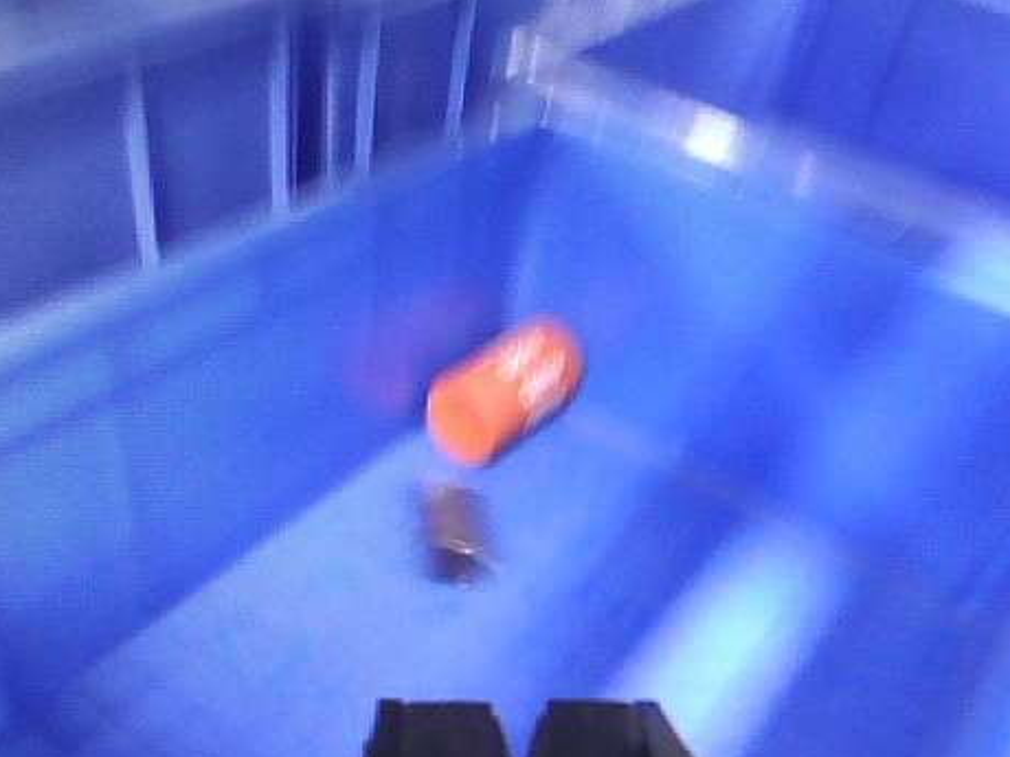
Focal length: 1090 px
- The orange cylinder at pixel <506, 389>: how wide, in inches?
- about 1.9 inches
